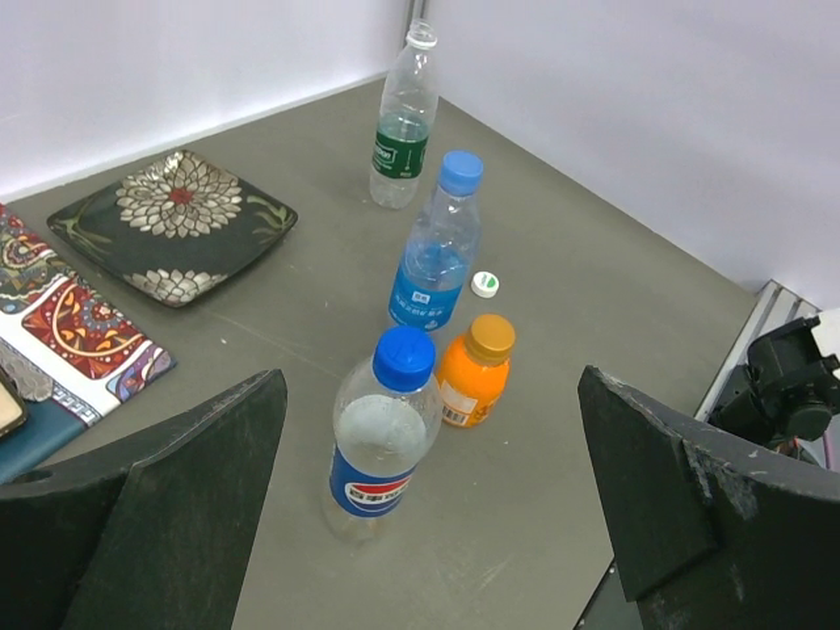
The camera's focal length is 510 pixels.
Which direction, right or left, would you tug the patterned placemat located at (76,360) to get it farther from the middle of the image?

left

Suppose you trimmed away the left half of the picture. Would most of the patterned placemat located at (76,360) remain?

no

